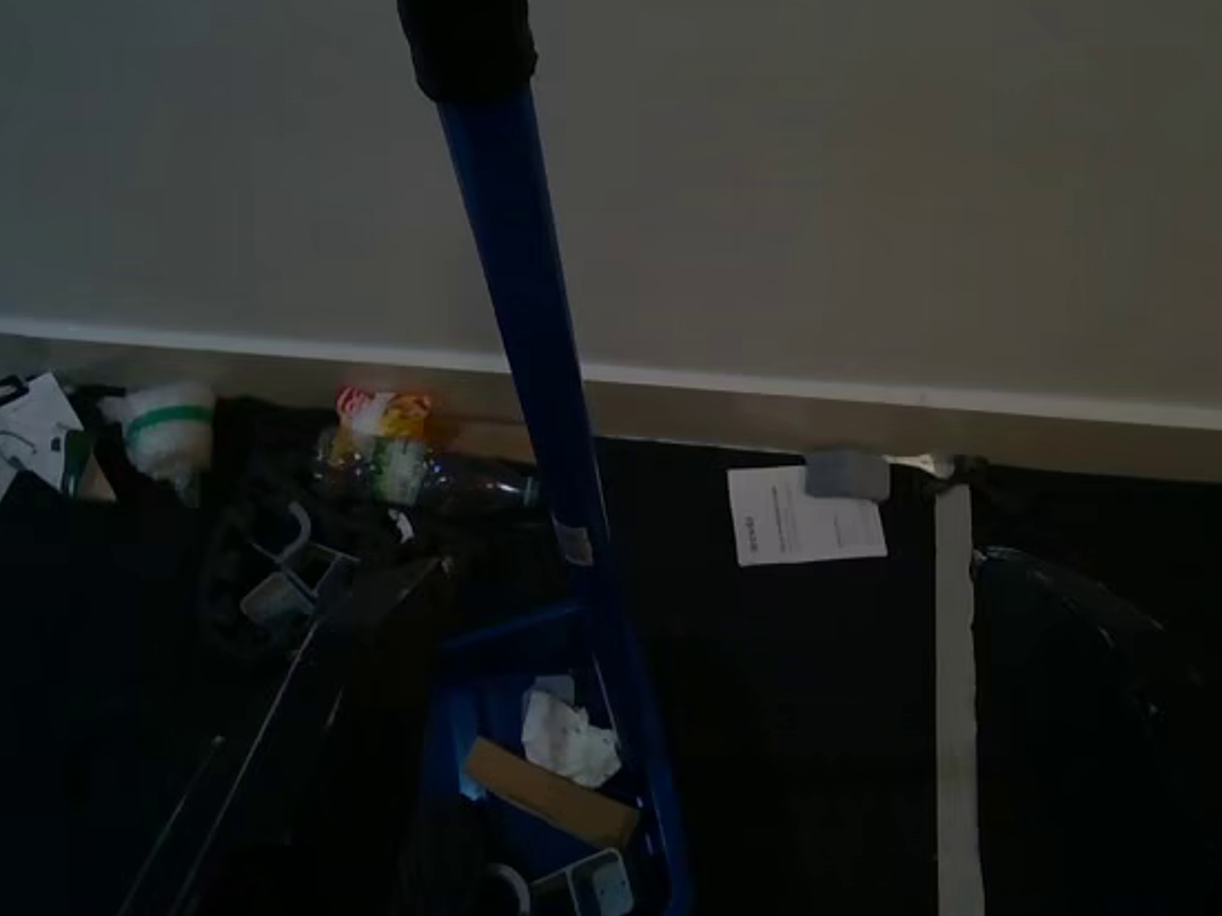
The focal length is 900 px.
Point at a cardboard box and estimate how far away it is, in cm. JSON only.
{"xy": [564, 803], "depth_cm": 69.3}
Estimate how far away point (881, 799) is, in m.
0.688
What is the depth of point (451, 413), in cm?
88.6
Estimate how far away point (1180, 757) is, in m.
0.072
